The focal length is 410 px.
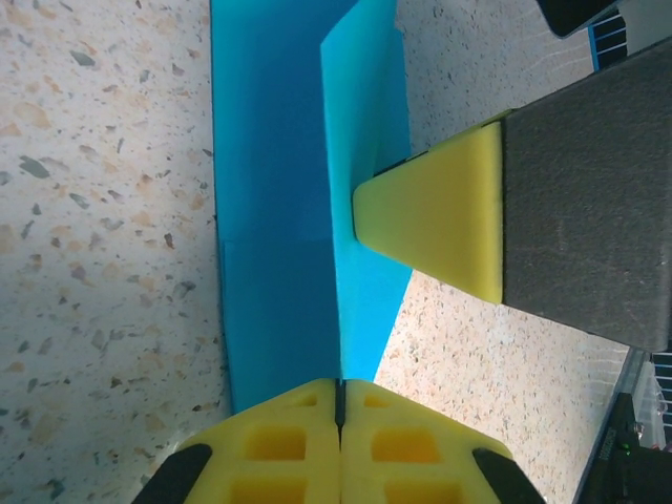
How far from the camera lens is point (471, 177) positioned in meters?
0.080

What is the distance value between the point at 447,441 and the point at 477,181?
47 millimetres

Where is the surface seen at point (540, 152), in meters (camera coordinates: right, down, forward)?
(0.038, -0.018, 0.075)

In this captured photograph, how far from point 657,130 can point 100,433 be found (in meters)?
0.118

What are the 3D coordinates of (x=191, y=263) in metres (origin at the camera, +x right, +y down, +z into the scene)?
(-0.035, 0.003, 0.100)

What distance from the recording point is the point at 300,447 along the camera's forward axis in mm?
71

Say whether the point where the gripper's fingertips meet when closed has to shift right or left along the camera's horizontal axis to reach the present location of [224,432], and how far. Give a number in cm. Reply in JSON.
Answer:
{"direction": "left", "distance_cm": 2.0}

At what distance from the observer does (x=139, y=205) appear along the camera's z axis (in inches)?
3.62

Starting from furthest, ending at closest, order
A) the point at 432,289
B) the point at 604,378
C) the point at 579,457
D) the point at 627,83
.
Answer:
the point at 604,378
the point at 579,457
the point at 432,289
the point at 627,83

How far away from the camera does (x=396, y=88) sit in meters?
0.169

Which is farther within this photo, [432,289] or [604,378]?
[604,378]

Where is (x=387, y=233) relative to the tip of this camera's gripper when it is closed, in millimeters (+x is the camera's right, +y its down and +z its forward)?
(11, -39, 6)

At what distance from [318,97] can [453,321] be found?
0.125 metres

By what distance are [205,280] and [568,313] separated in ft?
0.268

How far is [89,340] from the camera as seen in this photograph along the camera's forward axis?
83 millimetres

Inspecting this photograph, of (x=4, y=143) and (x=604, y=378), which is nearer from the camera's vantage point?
(x=4, y=143)

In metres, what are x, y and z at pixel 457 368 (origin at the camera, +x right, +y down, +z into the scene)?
(0.056, 0.054, 0.188)

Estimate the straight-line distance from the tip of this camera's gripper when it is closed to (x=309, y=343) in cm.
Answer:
1.6

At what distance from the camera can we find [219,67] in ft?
0.353

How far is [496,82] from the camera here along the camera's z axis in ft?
0.838

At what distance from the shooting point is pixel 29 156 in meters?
0.078

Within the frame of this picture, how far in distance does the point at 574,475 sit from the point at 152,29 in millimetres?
368

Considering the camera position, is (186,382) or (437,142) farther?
(437,142)

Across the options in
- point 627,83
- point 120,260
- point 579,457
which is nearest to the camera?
point 627,83

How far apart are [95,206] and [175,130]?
1.08 inches

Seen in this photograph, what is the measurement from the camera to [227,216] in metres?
0.105

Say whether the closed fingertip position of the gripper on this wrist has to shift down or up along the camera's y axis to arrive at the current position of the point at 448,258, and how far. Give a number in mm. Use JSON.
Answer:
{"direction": "up", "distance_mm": 33}
